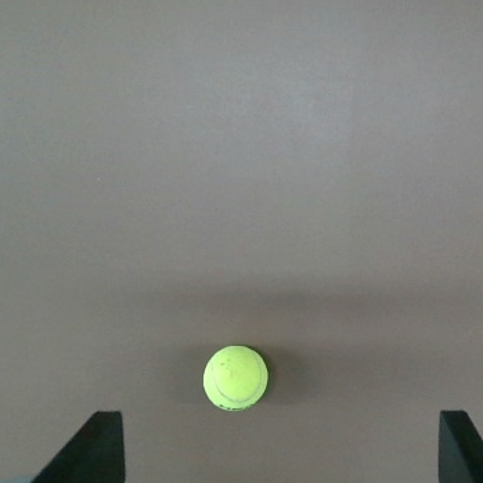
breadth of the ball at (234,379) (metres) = 0.06
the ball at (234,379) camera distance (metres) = 0.53
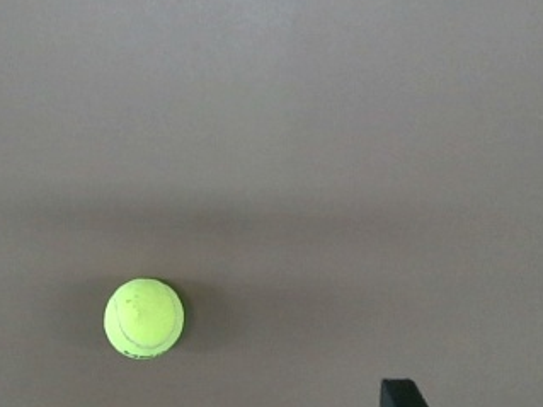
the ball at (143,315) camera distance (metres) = 0.53
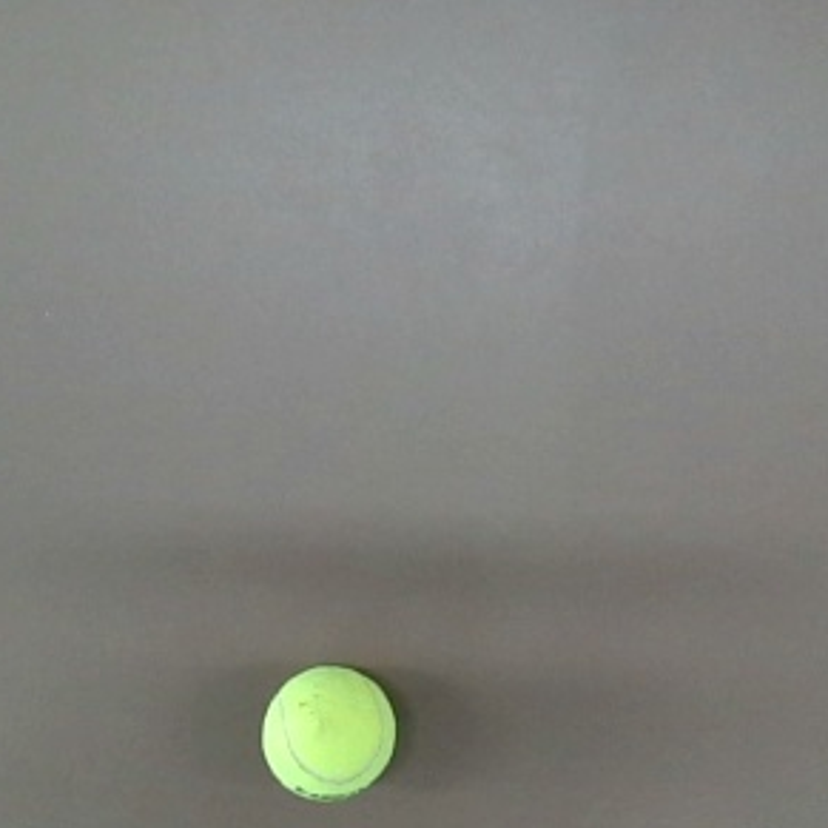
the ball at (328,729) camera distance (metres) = 0.53
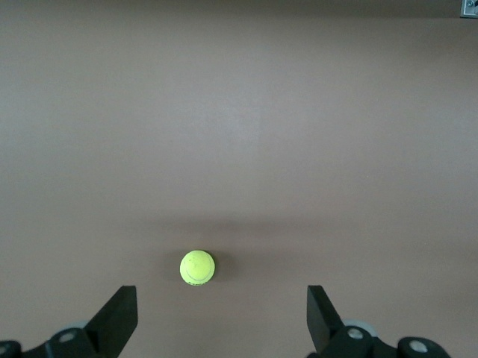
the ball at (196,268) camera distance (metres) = 0.53
